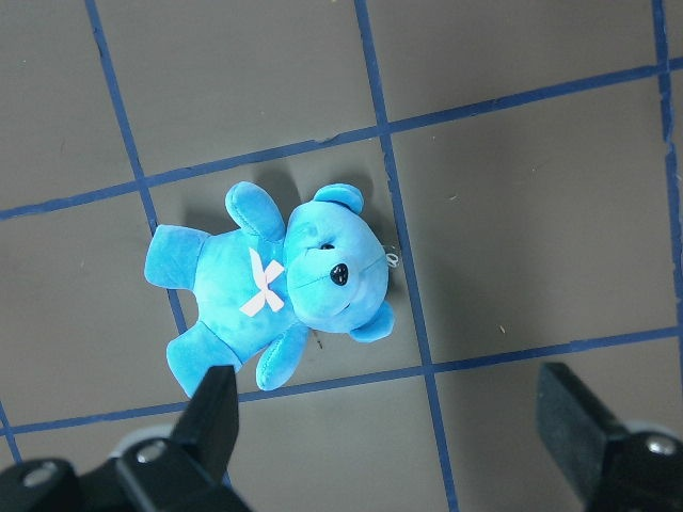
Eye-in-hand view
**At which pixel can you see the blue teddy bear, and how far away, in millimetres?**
(279, 283), 417 mm

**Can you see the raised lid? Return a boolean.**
False

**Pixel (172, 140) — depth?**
Close to 467 mm.

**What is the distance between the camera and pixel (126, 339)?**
Approximately 503 mm.

